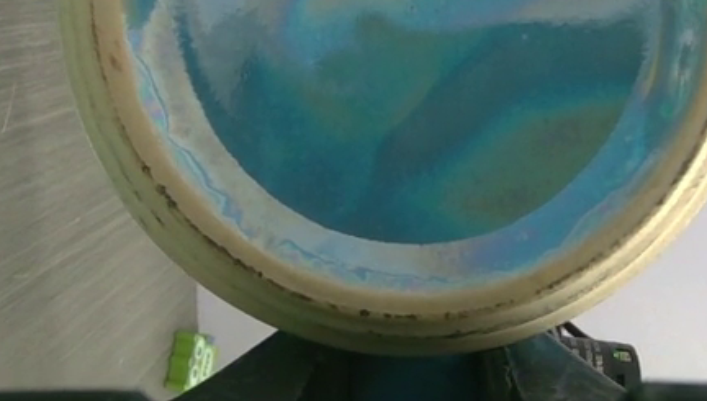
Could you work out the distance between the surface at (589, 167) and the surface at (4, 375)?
Around 0.411 meters.
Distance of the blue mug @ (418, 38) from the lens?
About 0.088 meters from the camera.
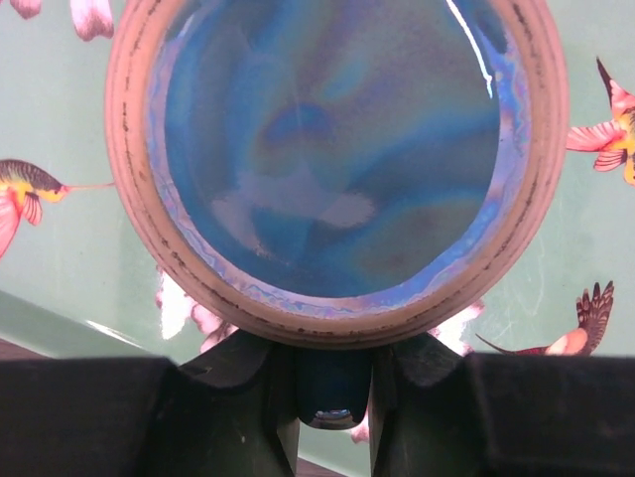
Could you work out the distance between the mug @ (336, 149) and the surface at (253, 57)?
Around 0.024 meters.
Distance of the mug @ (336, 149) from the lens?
About 0.088 meters from the camera.
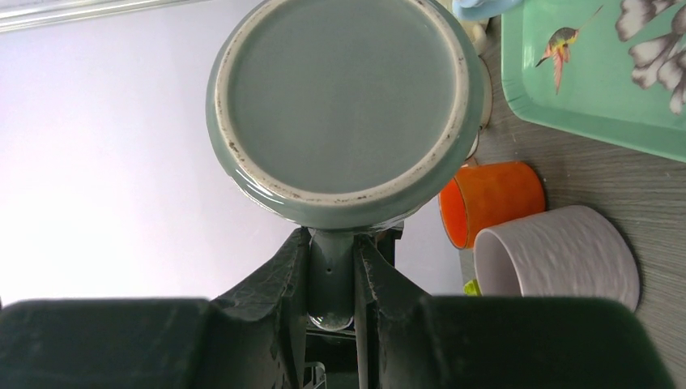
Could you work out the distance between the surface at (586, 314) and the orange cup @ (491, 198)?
Around 0.337 meters.
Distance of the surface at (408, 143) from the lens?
About 0.119 meters from the camera.
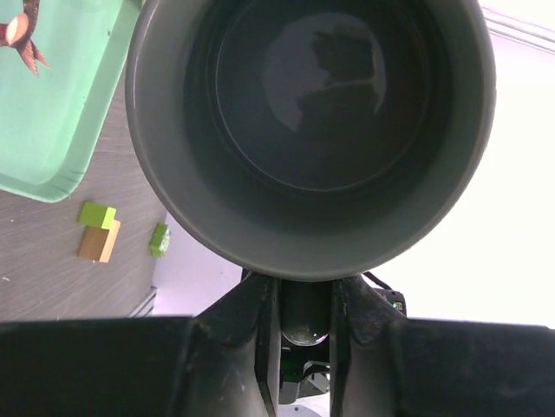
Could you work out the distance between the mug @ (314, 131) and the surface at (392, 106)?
Around 0.030 meters.
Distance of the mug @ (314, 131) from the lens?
About 0.141 meters from the camera.
